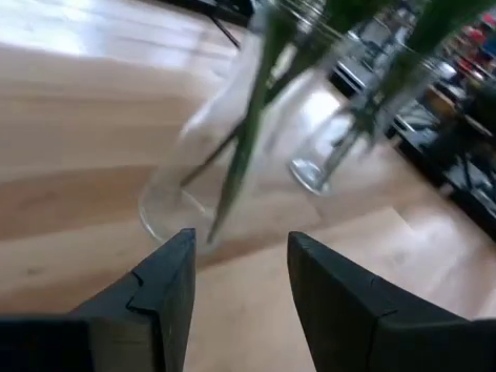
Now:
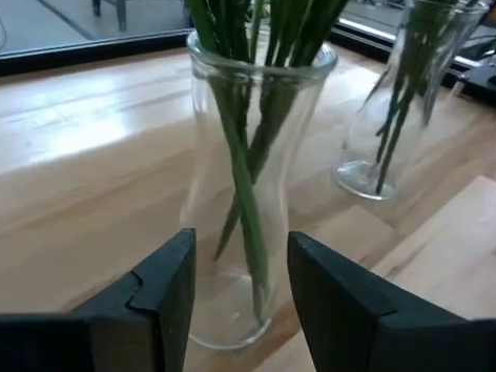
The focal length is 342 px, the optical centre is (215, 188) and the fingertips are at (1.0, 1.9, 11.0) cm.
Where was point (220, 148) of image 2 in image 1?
[242, 79]
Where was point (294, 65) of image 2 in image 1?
[336, 29]
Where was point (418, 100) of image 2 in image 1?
[366, 136]
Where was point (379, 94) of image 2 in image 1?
[343, 116]
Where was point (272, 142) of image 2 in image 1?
[285, 91]
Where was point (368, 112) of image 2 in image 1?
[332, 124]
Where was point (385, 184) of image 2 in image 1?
[325, 185]
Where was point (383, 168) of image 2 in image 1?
[327, 173]
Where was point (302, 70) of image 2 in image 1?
[340, 35]
